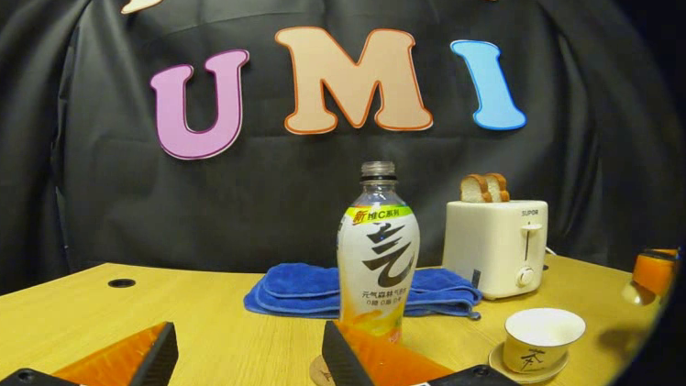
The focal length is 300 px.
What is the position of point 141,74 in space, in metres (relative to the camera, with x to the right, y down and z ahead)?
(-0.604, -0.446, 0.701)

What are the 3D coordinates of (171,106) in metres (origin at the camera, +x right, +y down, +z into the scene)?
(-0.481, -0.297, 0.717)

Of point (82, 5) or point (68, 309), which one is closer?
point (68, 309)

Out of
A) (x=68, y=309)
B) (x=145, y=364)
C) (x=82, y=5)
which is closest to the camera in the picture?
(x=145, y=364)

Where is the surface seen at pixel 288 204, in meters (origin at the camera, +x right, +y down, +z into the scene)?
(-0.140, 0.035, 0.751)

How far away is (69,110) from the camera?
578mm

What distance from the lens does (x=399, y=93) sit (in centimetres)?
75.4

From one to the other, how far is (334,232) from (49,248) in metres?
0.846

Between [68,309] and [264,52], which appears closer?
[68,309]

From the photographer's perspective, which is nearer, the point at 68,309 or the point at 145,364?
the point at 145,364

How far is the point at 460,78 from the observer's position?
0.778 m

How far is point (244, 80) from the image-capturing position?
715 millimetres

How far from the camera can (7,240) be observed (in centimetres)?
37.1

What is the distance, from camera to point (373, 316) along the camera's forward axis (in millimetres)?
226

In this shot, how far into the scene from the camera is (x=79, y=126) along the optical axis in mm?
594

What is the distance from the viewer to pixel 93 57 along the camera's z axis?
0.617 meters

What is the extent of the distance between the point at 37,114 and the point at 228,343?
907 mm

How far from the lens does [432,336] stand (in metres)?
0.338

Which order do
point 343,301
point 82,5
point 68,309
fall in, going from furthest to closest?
1. point 82,5
2. point 68,309
3. point 343,301

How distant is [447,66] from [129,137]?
0.979m

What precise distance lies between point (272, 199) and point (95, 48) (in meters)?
0.873

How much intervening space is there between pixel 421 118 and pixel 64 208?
1085 mm

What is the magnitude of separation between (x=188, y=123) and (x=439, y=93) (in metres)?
0.725
